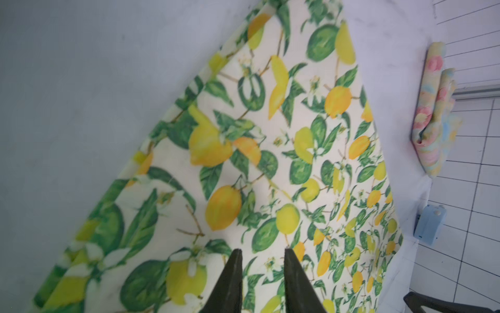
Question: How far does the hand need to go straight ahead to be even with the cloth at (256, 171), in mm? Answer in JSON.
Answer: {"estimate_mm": 33}

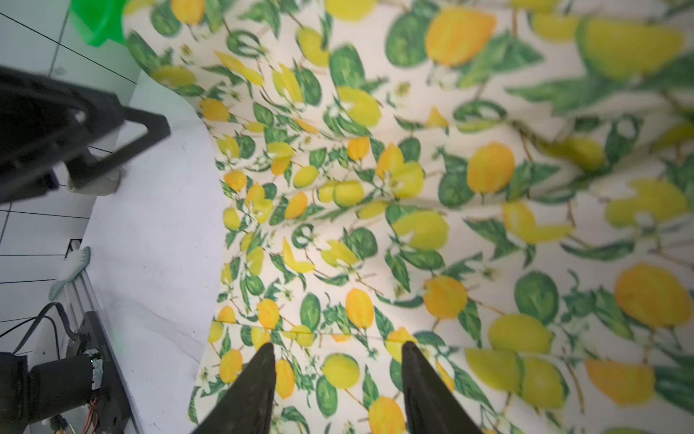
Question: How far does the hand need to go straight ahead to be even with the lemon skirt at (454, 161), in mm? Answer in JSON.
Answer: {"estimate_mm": 74}

